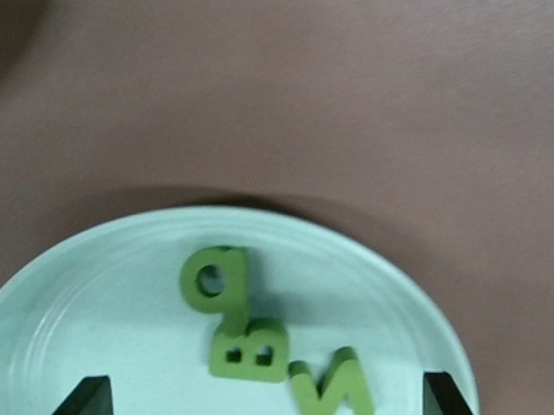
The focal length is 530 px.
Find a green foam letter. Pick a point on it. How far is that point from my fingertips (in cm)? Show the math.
Where the fingertips would meet: pixel (268, 381), depth ≈ 16.4 cm
Green foam letter: pixel (256, 357), depth ≈ 20.7 cm
Forward = object depth - fingertip depth = 20.7 - 16.4 = 4.3 cm
Right of the fingertips ≈ -0.8 cm
Down from the fingertips ≈ 0.6 cm
Total distance = √(forward² + right² + down²) = √(4.3² + (-0.8)² + 0.6²) = 4.4 cm
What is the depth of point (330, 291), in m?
0.20
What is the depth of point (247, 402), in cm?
22.2
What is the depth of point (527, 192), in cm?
20.2
